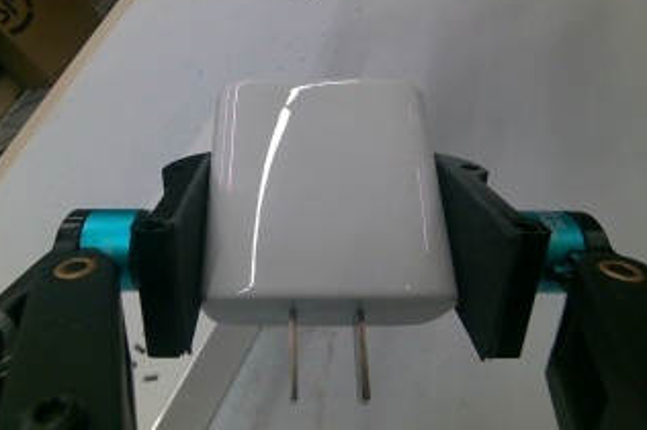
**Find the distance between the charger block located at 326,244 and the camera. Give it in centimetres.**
9.1 centimetres

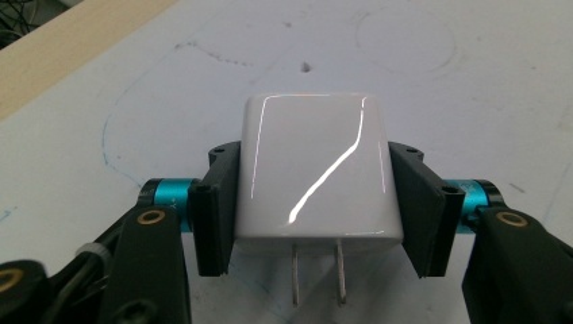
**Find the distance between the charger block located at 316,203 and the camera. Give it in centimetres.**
8.2 centimetres

